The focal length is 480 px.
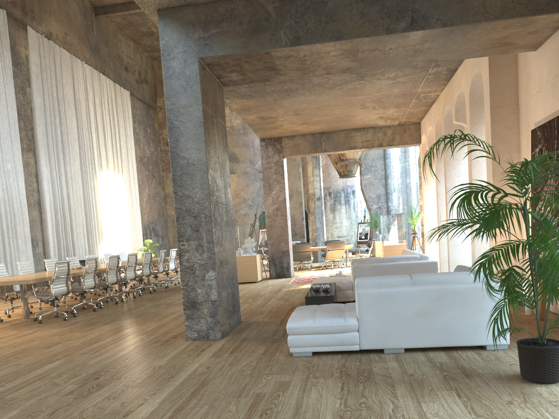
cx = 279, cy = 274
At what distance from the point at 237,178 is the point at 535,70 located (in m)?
21.7

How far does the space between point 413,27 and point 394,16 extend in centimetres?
24

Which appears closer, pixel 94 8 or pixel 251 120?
pixel 251 120

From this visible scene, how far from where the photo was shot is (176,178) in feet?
18.5

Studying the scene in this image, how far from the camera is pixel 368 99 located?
32.3 feet

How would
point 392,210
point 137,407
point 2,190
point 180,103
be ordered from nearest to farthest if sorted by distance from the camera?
point 137,407, point 180,103, point 2,190, point 392,210

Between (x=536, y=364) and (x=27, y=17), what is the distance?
61.7 ft

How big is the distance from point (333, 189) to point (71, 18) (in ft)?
47.1

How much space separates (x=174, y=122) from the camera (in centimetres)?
558

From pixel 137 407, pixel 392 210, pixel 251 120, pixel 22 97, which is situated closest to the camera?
pixel 137 407

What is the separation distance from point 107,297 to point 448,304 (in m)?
7.75

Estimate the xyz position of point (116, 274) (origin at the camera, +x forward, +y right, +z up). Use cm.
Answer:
(1033, -351, 0)

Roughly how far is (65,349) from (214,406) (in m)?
3.13

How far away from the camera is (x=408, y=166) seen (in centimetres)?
2705

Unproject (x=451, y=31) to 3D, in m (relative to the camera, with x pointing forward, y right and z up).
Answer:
(5.23, 1.87, 2.64)

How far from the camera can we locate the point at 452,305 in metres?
4.41

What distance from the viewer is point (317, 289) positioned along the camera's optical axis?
6.80m

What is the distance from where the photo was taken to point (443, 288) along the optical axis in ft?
14.5

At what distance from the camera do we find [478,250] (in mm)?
7966

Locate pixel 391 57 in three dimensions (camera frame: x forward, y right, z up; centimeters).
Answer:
(586, 136, 266)

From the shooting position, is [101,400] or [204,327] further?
[204,327]

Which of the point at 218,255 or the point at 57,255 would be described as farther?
the point at 57,255

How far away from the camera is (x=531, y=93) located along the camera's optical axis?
621 centimetres
